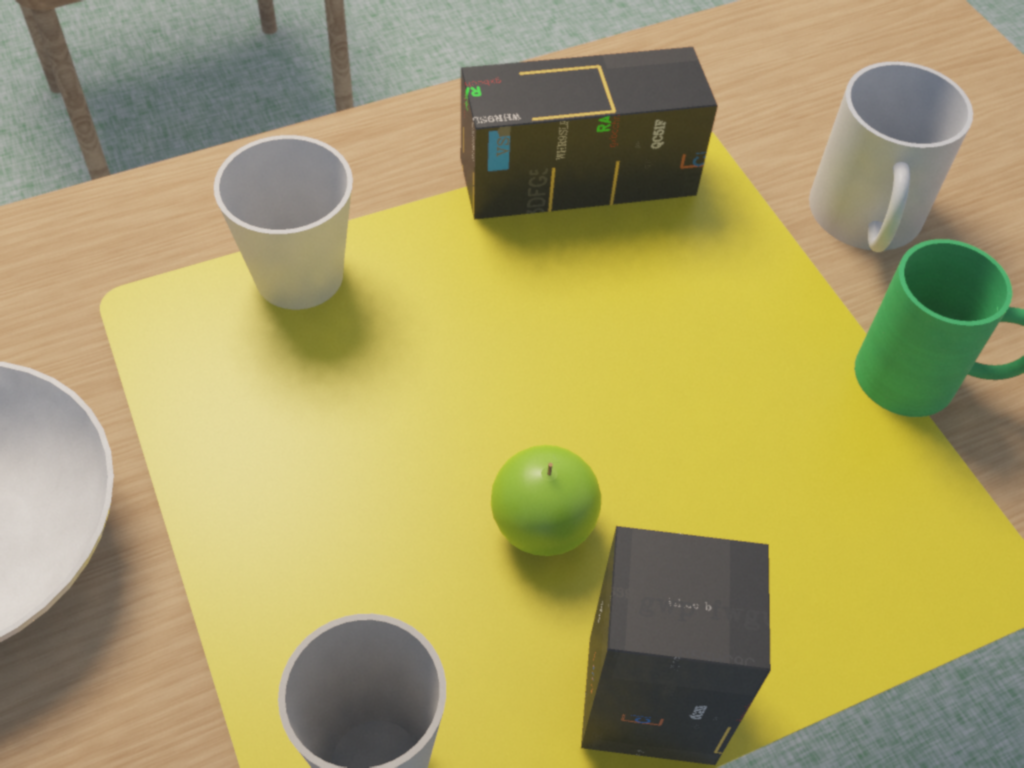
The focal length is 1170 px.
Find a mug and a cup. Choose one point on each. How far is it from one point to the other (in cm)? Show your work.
Mug: at (884, 163), depth ≈ 78.1 cm
Cup: at (286, 200), depth ≈ 79.3 cm
Difference in the image plane ≈ 40.2 cm
Depth difference = 79.3 − 78.1 = 1.2 cm
Straight-line distance = √(difference in the image plane² + depth difference²) = √(40.2² + 1.2²) = 40.2 cm
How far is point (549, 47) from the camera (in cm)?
211.0
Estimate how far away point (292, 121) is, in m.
1.973
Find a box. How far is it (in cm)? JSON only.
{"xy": [676, 645], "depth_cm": 51.7}
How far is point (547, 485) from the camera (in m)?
0.651
